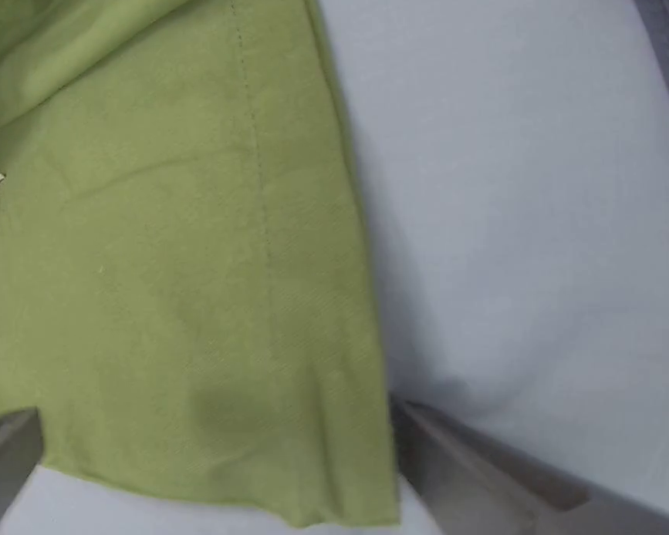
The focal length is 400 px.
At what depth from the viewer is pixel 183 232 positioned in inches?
4.12

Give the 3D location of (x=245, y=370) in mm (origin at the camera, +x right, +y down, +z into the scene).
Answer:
(-21, 26, 96)

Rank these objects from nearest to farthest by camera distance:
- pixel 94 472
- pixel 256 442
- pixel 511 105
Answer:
1. pixel 511 105
2. pixel 256 442
3. pixel 94 472

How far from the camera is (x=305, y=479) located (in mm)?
90

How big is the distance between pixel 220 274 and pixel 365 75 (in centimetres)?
5.9

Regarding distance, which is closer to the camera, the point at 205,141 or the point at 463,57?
the point at 463,57

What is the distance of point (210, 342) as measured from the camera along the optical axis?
10.1 cm

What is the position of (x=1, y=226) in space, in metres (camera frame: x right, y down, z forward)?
(-0.182, -0.019, 0.169)

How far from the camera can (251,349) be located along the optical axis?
0.10 meters

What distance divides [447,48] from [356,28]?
0.070 feet

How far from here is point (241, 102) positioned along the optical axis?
0.311 feet

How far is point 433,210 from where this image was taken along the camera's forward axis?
76 millimetres

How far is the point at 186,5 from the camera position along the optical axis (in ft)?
0.33

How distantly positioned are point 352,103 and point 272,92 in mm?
22

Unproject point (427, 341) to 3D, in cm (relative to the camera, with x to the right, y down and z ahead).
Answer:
(1.8, 1.4, 8.0)

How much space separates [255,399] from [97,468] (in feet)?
0.28

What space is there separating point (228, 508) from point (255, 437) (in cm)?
2.8

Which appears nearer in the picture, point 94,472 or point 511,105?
point 511,105

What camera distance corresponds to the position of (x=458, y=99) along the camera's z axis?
7.3 cm

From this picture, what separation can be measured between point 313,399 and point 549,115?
73 millimetres

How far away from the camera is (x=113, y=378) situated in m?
0.12

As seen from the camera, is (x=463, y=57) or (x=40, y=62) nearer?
(x=463, y=57)

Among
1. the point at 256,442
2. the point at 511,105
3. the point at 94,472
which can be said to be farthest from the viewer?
the point at 94,472
